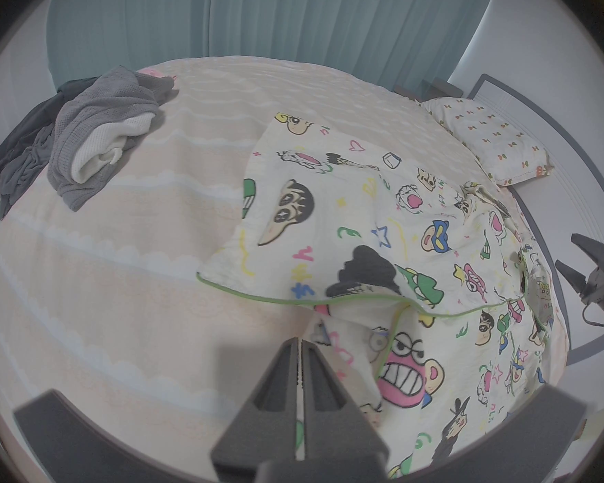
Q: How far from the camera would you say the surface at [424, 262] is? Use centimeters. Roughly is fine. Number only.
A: 14
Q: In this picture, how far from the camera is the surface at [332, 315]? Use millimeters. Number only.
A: 96
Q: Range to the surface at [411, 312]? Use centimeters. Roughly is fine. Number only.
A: 10
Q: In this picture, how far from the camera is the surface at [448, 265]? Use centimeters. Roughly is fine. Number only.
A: 14
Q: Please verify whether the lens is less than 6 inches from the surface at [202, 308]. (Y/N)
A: Y
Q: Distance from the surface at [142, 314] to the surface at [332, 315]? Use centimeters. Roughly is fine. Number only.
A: 12
